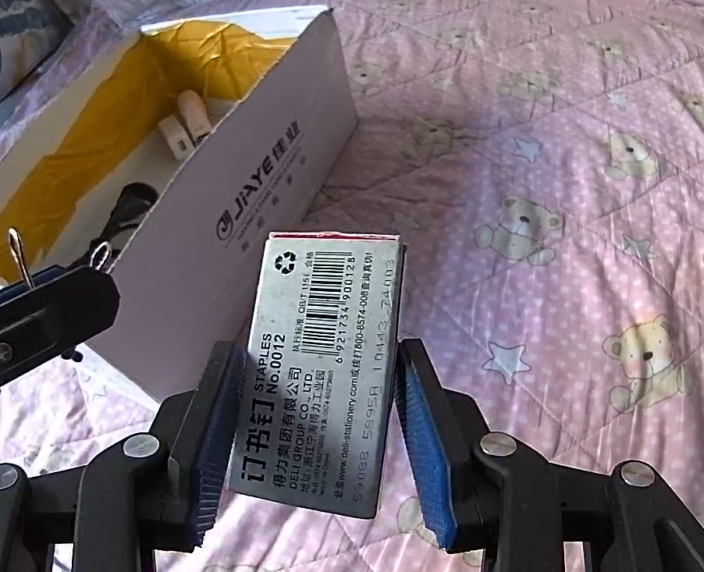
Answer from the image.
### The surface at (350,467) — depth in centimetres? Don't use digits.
eleven centimetres

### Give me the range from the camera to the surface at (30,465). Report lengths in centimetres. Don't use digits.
twenty-eight centimetres

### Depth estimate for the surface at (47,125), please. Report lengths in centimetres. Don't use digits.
thirty-five centimetres

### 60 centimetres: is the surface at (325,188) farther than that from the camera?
no

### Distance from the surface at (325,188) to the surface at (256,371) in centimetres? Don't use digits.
twenty-nine centimetres

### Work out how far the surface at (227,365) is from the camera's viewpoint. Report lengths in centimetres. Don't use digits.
eleven centimetres

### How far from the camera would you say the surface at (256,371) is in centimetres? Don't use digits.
twelve centimetres

